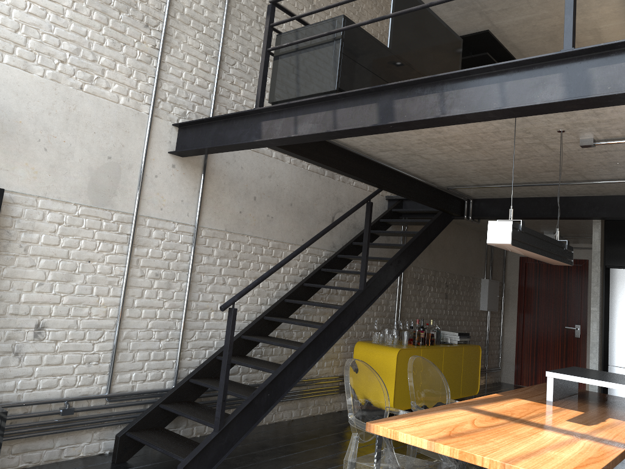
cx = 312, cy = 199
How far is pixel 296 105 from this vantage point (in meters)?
3.56

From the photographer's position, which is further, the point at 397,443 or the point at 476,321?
the point at 476,321

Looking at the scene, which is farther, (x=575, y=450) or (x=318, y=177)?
(x=318, y=177)

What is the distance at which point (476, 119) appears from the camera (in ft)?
9.05

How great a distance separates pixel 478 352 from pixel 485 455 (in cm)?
539

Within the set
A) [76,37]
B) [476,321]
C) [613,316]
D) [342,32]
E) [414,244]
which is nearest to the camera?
[342,32]

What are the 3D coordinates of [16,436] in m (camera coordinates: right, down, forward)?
(-1.85, 1.49, 3.38)

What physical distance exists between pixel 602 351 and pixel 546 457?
14.5 ft

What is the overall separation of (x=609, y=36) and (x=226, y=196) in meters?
6.32

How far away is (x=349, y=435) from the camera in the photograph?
16.4ft

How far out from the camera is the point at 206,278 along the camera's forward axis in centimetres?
459

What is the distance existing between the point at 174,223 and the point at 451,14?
532 cm

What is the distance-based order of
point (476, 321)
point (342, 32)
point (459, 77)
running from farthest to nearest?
point (476, 321) > point (342, 32) > point (459, 77)

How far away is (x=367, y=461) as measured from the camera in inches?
112

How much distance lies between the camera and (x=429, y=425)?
2582mm

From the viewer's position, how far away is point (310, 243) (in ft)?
13.8

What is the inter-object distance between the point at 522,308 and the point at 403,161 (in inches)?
237

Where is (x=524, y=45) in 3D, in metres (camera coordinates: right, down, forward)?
(3.27, -2.37, 8.34)

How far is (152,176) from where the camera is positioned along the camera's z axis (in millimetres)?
4211

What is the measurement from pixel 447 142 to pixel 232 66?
2.08 m

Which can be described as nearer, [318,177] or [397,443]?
[397,443]

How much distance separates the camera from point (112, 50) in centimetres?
398

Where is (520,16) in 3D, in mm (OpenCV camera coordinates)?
(2895, -2542, 7524)
